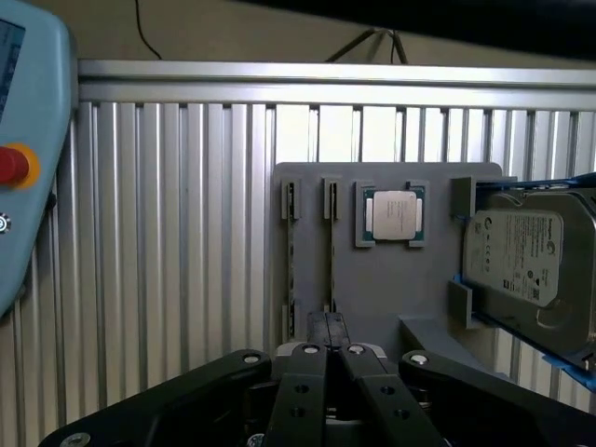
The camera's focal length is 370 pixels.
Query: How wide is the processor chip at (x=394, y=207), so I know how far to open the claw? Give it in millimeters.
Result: 37 millimeters
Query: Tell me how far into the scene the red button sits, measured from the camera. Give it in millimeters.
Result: 277 millimeters
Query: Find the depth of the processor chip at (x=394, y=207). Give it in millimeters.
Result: 318 millimeters
